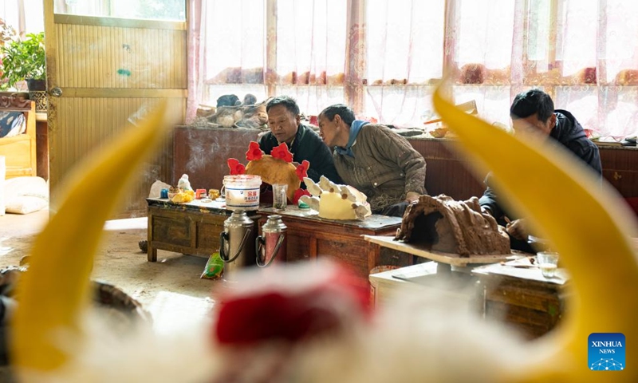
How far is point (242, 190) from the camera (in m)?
4.82
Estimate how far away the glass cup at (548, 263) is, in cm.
237.3
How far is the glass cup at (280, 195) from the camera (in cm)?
485.2
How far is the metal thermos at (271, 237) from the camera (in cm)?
446.1
